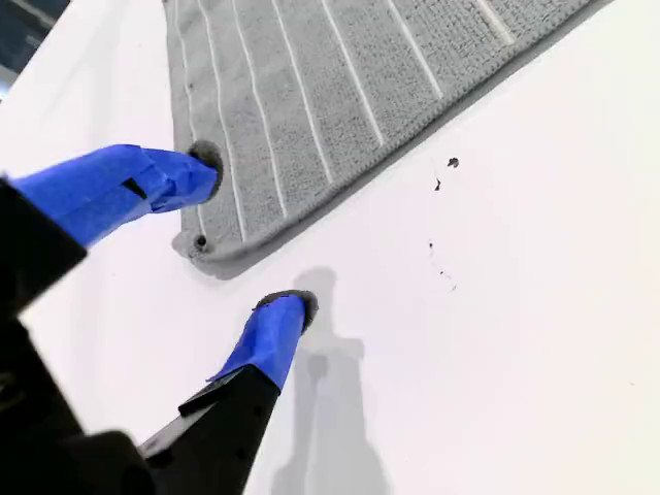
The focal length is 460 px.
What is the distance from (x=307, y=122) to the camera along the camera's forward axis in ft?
0.610

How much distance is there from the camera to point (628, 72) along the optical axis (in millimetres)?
118

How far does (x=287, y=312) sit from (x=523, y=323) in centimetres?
5.9

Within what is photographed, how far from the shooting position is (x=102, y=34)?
1.319 ft

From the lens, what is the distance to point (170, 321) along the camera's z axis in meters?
0.198

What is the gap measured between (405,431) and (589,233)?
2.65 inches

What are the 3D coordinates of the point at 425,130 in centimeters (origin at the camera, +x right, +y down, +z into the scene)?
(3.0, -3.8, 15.1)

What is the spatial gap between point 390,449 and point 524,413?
1.43 inches

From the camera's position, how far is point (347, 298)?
0.483 ft

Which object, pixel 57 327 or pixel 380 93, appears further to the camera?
pixel 57 327

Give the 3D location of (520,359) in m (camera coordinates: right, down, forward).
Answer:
(0.044, 0.027, 0.112)

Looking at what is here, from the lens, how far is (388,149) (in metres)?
0.155

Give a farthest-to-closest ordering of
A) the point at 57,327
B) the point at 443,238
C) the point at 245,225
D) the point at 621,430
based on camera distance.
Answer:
1. the point at 57,327
2. the point at 245,225
3. the point at 443,238
4. the point at 621,430

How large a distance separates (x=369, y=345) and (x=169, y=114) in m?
0.199

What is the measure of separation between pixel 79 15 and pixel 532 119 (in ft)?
1.655

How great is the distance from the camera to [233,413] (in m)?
0.088

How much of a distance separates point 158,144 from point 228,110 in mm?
62

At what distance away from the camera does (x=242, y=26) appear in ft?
0.811

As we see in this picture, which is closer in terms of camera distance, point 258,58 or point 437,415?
point 437,415

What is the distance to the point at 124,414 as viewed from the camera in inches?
7.68

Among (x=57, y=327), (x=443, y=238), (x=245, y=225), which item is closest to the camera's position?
(x=443, y=238)

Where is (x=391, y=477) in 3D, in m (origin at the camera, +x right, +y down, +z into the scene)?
(0.015, 0.059, 0.121)

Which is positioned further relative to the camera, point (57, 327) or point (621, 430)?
point (57, 327)
